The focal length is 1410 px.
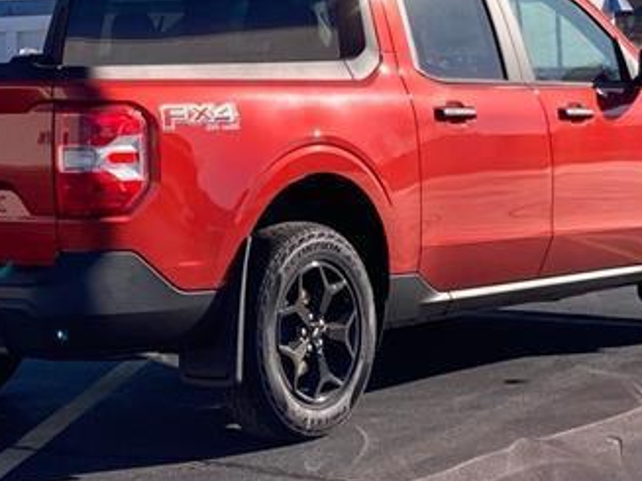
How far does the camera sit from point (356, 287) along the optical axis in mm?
5681

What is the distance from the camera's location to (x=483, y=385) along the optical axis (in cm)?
670

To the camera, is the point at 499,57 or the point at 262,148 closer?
the point at 262,148

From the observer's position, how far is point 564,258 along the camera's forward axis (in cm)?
672

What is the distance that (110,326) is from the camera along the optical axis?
4812mm

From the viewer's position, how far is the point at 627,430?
587 centimetres

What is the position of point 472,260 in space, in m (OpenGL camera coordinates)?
(0.65, -0.08, -6.20)

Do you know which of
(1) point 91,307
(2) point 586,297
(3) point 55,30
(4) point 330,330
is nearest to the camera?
(1) point 91,307

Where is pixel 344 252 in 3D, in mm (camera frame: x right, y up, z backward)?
(92, -46, -5580)

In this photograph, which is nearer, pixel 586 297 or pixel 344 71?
pixel 344 71

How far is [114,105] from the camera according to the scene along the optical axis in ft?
15.5

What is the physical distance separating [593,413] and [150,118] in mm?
2503

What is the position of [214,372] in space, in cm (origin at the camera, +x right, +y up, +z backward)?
(-39, -48, -519)

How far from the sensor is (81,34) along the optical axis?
6.67 metres

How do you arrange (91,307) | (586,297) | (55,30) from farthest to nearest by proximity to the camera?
(586,297), (55,30), (91,307)

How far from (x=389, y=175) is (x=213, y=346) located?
1078mm

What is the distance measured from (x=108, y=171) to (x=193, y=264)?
48 centimetres

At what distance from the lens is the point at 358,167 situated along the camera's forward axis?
5.58m

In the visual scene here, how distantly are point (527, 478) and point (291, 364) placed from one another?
98cm

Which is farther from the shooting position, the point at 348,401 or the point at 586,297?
the point at 586,297

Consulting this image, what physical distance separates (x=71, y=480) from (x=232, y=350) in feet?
2.77

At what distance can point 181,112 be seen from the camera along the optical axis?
4.89 metres

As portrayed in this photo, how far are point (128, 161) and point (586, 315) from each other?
4472 millimetres
